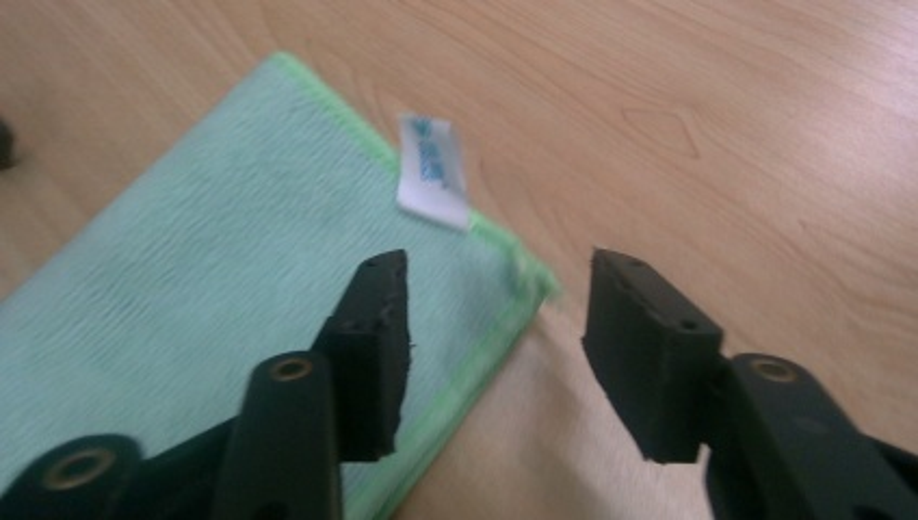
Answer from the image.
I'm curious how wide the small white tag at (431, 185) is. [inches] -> around 0.8 in
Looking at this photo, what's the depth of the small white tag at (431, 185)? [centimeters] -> around 15.8 cm
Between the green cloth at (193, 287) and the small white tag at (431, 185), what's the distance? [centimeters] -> around 8.2 cm
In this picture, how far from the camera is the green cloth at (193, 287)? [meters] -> around 0.147 m
